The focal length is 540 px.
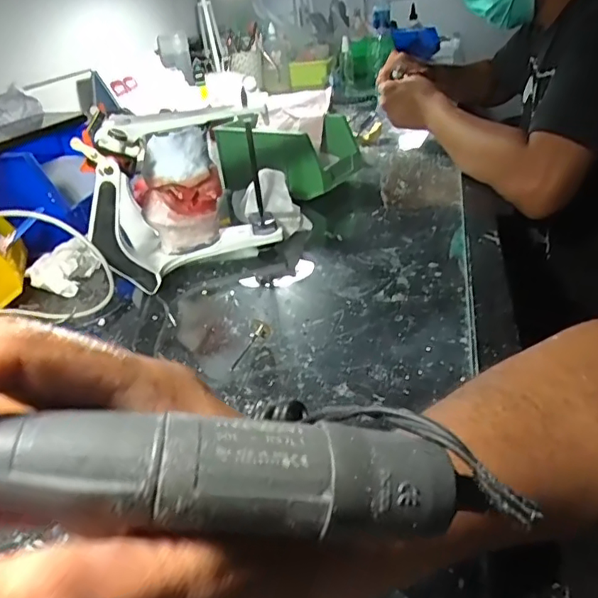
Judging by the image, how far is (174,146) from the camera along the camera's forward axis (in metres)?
0.487

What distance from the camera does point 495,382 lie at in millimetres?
254

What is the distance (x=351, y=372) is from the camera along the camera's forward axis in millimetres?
384

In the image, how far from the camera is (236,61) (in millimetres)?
1473

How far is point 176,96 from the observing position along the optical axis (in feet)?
3.478

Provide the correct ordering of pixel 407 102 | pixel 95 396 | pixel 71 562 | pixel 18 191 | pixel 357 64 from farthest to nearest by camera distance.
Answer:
pixel 357 64 > pixel 407 102 > pixel 18 191 > pixel 95 396 > pixel 71 562

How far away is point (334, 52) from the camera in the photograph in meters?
1.606

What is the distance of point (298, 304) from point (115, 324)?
0.536 ft

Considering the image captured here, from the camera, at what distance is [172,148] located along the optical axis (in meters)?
0.488

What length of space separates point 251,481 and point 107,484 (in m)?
0.031

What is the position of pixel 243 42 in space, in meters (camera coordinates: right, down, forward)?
(-0.162, -0.756, 1.597)

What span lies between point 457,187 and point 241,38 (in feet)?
3.738

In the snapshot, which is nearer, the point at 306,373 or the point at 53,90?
the point at 306,373

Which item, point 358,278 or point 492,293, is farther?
point 358,278

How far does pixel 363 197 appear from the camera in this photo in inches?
29.36

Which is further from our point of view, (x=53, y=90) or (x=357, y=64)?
(x=357, y=64)

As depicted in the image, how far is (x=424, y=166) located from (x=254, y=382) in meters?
0.529

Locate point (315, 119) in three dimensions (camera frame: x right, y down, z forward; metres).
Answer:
(0.023, -0.250, 0.757)

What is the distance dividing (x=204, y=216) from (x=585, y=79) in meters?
0.506

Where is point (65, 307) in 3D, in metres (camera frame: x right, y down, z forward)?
(-0.230, 0.008, 0.535)

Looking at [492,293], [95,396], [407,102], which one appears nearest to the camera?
[95,396]

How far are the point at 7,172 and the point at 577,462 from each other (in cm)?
57.8

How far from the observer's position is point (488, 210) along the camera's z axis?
2.483 ft
